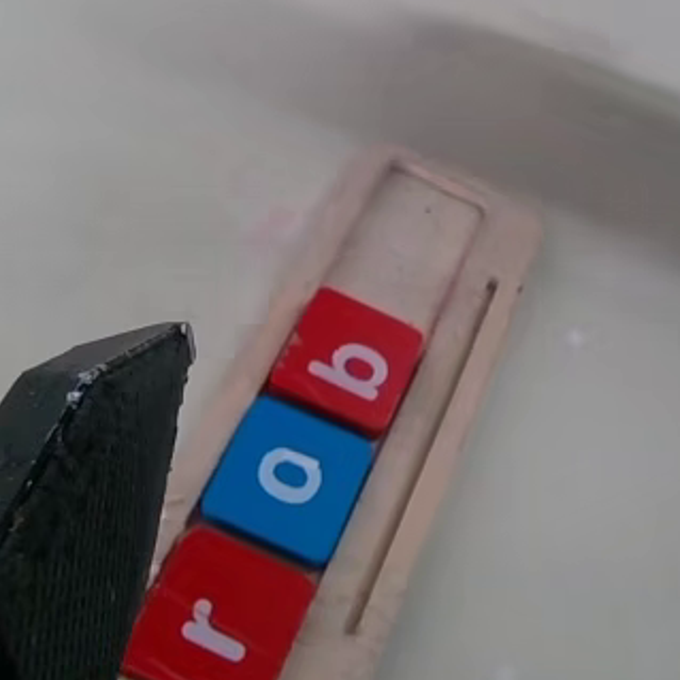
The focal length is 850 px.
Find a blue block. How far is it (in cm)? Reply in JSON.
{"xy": [288, 480], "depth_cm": 19.2}
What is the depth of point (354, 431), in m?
0.205
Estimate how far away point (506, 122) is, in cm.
27.7
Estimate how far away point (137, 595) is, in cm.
8.6
